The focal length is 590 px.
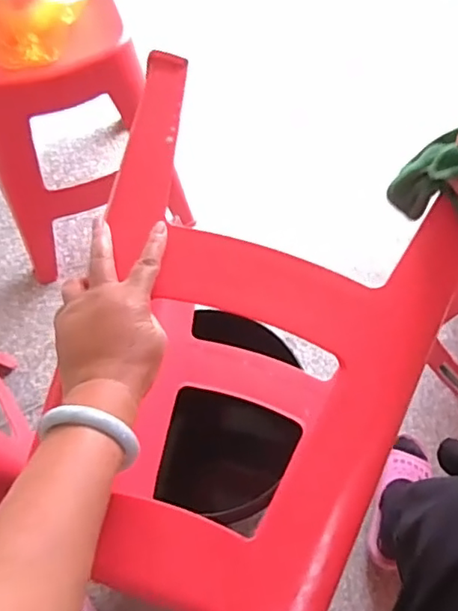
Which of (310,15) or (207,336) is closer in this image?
(207,336)

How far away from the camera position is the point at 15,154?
1018 millimetres

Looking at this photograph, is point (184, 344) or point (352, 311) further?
point (184, 344)

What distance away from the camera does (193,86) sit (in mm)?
1920

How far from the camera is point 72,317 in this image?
1.559 feet

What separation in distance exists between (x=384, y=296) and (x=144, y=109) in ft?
0.97

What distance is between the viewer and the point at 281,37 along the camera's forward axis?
1960 mm

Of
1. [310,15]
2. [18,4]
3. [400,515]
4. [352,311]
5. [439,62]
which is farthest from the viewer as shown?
[310,15]

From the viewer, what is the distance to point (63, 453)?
39.4 cm

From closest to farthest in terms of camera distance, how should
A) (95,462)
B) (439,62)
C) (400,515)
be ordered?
(95,462), (400,515), (439,62)

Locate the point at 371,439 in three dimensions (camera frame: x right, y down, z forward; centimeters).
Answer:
(12.2, 11.4, 48.5)

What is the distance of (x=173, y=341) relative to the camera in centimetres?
82.2

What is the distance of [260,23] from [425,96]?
634 mm

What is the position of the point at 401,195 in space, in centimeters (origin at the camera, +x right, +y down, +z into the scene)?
(17.1, -10.7, 56.6)

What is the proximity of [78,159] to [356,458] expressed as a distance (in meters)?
1.13

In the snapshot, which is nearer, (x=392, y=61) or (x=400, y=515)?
(x=400, y=515)

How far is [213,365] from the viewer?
0.82 meters

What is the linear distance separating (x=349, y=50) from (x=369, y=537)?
1.49m

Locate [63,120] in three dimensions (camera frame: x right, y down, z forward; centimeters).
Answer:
(-38.3, -43.3, 141.7)

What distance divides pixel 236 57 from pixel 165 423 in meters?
1.51

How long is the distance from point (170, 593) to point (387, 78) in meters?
1.72

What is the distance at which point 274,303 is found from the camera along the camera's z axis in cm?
50.5

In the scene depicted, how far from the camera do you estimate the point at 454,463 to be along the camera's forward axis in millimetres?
773
